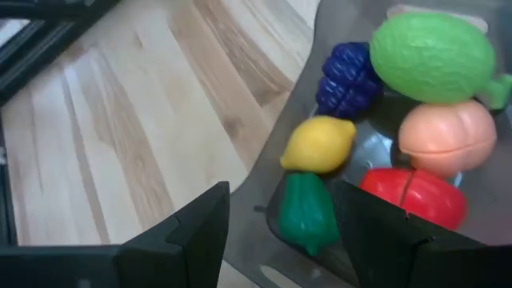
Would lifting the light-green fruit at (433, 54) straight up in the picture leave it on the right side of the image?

yes

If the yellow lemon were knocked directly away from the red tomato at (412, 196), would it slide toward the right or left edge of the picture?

left

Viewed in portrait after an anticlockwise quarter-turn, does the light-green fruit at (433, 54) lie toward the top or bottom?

top

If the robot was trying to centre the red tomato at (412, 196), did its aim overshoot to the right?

no

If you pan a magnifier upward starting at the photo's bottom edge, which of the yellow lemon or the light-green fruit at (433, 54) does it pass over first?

the yellow lemon

